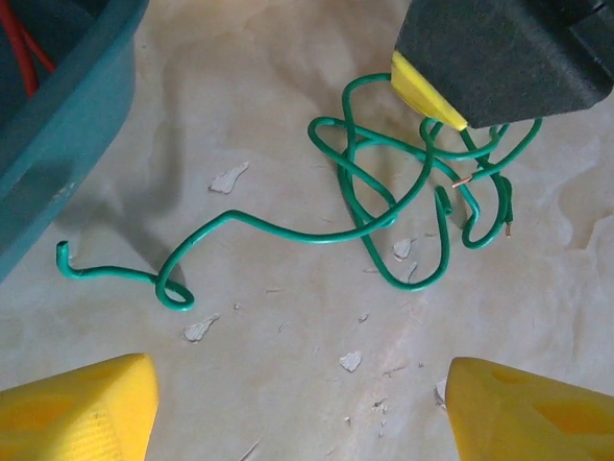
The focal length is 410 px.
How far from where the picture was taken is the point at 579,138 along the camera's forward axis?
0.656 ft

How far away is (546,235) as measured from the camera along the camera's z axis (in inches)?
7.17

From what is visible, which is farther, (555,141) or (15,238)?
(555,141)

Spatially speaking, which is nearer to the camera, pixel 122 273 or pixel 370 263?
pixel 122 273

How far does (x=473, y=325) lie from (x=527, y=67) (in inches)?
3.90

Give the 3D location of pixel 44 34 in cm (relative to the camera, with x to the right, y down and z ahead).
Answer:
(-8.8, -6.6, 13.4)

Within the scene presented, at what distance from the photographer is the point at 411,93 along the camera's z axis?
139 millimetres

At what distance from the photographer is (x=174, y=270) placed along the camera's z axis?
0.446 feet

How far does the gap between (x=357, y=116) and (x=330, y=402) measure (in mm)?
110

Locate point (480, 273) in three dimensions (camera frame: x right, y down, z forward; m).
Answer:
(0.071, 0.018, 0.169)

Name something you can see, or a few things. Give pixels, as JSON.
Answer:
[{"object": "green cables", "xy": [389, 198]}]

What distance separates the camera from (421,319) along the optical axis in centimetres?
15.7

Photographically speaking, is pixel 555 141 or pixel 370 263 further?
pixel 555 141

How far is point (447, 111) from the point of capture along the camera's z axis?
129mm

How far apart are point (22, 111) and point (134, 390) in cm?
5.7

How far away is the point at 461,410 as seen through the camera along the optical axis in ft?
0.288

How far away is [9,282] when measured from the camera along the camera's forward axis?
0.122 m

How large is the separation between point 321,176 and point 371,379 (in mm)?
77
